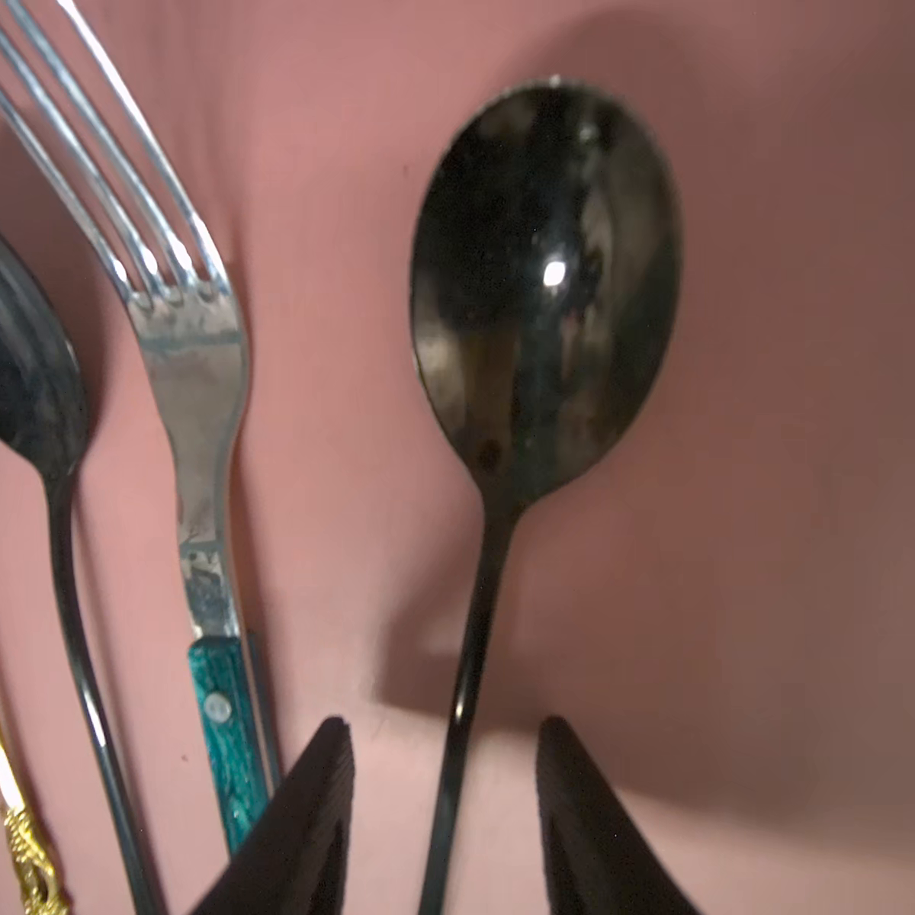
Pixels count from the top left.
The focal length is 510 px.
If a zoomed-in crop is centered on the black spoon at (542,276) and I want it on the teal-handled fork at (191,357) instead, which way do I slide the crop, right or left?
left
If a scanner moves across this frame right to left, which of the black spoon at (542,276) or the teal-handled fork at (191,357) gets scanned earlier?
the black spoon
